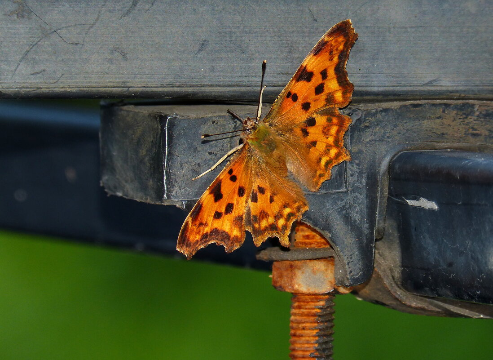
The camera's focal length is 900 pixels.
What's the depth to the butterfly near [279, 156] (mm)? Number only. 172
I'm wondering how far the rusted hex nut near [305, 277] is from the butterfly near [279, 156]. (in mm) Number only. 28
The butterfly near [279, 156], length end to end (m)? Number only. 0.050
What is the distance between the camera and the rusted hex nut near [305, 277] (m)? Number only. 0.155
